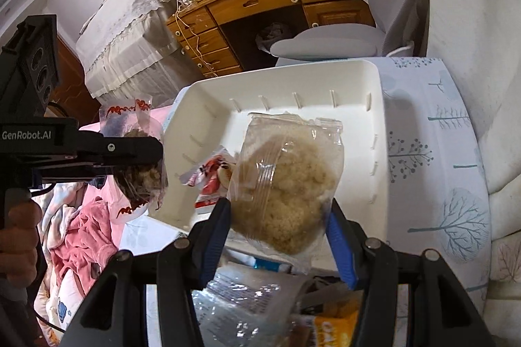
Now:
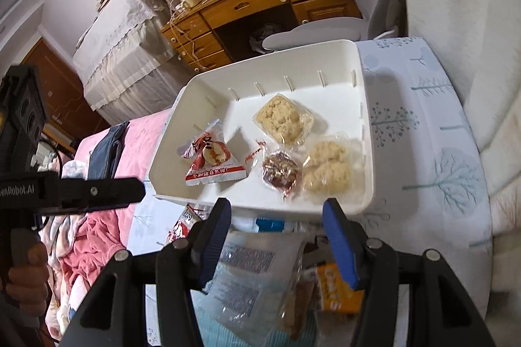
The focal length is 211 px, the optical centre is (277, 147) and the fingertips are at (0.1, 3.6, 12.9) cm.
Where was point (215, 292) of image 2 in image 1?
[208, 325]
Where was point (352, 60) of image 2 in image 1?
[370, 83]
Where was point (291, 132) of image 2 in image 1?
[297, 158]
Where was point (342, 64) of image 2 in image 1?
[358, 86]
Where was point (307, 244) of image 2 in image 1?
[305, 284]
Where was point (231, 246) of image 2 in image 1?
[226, 280]
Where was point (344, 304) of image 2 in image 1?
out of view
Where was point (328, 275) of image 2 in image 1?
[325, 328]
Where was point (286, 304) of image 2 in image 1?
[281, 346]
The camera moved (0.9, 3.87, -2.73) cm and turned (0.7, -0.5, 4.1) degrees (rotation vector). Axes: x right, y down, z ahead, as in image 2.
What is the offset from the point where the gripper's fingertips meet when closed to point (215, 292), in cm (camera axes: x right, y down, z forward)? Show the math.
Match in image 1: (208, 325)
Lens distortion: too large to triangulate
Depth by eye: about 18.2 cm
Right of the camera: about -6.7 cm
Down from the camera: about 15.8 cm
Offset = (right, down, depth) - fingertips = (-6.7, 15.8, 18.2) - (0.1, 3.6, 12.9) = (-6.8, 12.2, 5.3) cm
If I closed now, would that point be between the fingertips? no
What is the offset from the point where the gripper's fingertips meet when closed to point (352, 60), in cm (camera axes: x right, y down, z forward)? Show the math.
Match in image 1: (370, 83)
Lens distortion: too large to triangulate
Depth by eye: about 28.2 cm
Right of the camera: about 11.3 cm
Down from the camera: about -13.0 cm
Offset = (right, down, depth) - fingertips = (11.3, -13.0, 28.2) - (0.1, 3.6, 12.9) = (11.2, -16.6, 15.3) cm
If I closed now, would that point be between the fingertips? no
